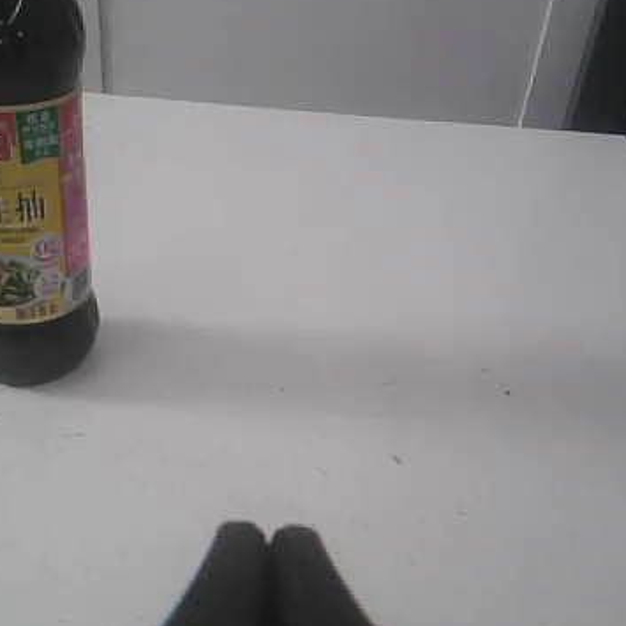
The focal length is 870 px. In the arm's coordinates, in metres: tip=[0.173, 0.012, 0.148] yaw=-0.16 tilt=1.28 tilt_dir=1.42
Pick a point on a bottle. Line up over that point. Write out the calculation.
Bottle: pixel (0, 186)
Spot straight below the gripper: below the image
Gap right in the image ≈ -0.100 m
Gap up in the image ≈ 0.228 m
Image right, in the arm's axes = (cos(yaw), sin(yaw)) = (cos(-0.16), sin(-0.16)) = (0.987, -0.159)
Image up, in the arm's axes = (-sin(yaw), cos(yaw)) = (0.159, 0.987)
Move = gap right × image right + gap up × image up = -0.100 × (0.987, -0.159) + 0.228 × (0.159, 0.987) = (-0.062, 0.241) m
Target = tip + move = (0.173, 0.012) + (-0.062, 0.241) = (0.111, 0.253) m
Length of the move = √((-0.062)² + 0.241²) = 0.249 m
Already lined up (within 0.02 m)? 0.249 ≥ 0.02, so no
